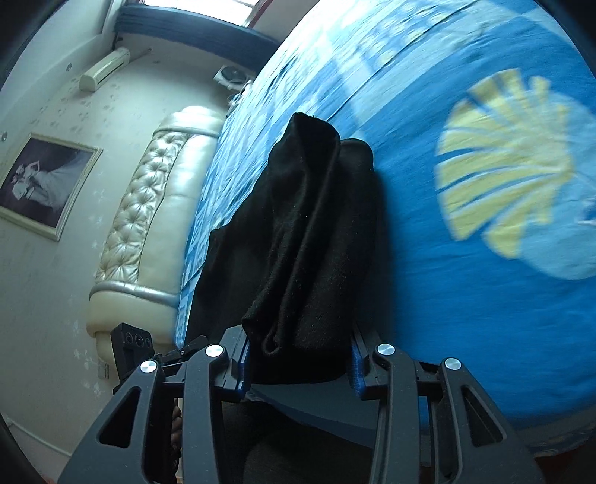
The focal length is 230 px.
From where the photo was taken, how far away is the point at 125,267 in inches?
37.75

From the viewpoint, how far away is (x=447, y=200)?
10.4cm

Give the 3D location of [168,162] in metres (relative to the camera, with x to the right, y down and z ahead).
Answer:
(-0.919, -0.603, 1.294)

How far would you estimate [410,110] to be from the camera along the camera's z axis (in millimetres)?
136

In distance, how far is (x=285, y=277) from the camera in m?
0.105

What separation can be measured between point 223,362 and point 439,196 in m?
0.133

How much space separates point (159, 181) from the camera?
1230mm

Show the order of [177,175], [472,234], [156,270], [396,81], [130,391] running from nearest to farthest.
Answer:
[130,391]
[472,234]
[396,81]
[156,270]
[177,175]

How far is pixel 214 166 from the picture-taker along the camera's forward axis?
1.201m

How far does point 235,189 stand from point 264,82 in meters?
0.646

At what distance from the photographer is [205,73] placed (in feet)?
6.672

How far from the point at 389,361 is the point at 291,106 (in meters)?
0.438

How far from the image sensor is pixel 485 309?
0.074 m

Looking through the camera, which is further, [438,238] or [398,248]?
[398,248]

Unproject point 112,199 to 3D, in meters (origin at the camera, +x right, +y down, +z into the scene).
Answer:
(-1.378, -0.367, 1.209)

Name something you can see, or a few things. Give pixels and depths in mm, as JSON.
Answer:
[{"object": "cream padded headboard", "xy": [149, 209], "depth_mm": 1141}]

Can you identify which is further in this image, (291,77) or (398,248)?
(291,77)

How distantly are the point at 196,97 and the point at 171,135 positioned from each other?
0.945 metres
